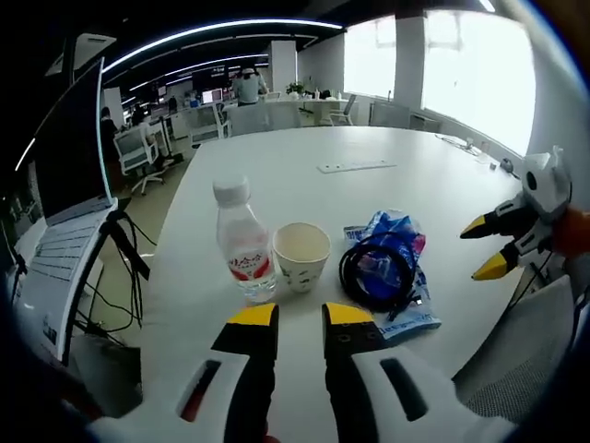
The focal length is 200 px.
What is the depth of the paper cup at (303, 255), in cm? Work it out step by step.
Actual span ≈ 6.7 cm
Endpoints: (279, 265), (329, 246)
Apparent span = √((329 − 279)² + (265 − 246)²) = 53 px
Distance = focal length × actual span ÷ apparent span = 200 × 6.7 ÷ 53 = 25.3 cm
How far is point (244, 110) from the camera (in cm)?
99.8
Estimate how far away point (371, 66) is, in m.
2.809
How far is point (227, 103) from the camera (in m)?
2.627
